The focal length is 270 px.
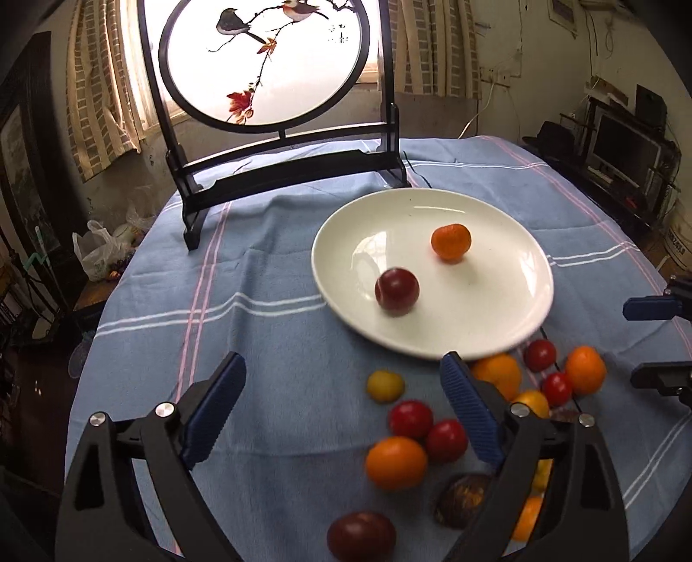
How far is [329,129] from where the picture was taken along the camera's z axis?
358 millimetres

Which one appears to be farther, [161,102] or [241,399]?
[161,102]

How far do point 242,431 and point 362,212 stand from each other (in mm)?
276

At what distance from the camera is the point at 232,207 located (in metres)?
0.411

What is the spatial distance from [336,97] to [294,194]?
17.4 centimetres

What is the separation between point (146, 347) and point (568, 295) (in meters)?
0.483

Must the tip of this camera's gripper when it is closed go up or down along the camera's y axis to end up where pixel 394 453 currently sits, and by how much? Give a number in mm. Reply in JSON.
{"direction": "down", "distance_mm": 66}

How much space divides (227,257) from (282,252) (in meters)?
0.075

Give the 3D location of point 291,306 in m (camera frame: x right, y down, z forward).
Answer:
(-0.050, 0.022, 0.262)

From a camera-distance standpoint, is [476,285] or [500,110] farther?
[500,110]

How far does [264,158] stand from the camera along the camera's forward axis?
55.5cm

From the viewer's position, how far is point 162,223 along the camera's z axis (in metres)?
0.407

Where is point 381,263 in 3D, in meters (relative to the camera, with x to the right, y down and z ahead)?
(0.043, -0.023, 0.284)

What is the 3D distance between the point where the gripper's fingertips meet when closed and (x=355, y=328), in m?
0.066

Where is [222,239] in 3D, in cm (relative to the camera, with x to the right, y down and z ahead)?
(-17.2, -6.5, 35.0)

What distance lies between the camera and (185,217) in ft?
1.122

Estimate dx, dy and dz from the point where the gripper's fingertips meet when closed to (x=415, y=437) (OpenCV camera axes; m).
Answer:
(0.049, 0.067, 0.020)

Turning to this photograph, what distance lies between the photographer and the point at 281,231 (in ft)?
1.151

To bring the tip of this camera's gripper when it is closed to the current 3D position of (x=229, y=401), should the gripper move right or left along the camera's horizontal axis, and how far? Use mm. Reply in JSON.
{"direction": "left", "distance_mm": 44}

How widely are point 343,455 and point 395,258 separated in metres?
0.206

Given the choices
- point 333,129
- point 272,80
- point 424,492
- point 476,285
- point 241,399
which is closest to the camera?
point 424,492

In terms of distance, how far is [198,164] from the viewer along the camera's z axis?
33.7cm

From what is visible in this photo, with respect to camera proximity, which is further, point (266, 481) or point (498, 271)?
point (498, 271)

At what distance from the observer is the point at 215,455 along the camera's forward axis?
6.12 inches

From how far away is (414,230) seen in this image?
0.320 m

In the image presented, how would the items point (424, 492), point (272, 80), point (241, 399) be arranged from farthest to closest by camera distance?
point (272, 80) > point (241, 399) > point (424, 492)

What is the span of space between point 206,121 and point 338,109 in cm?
79.9
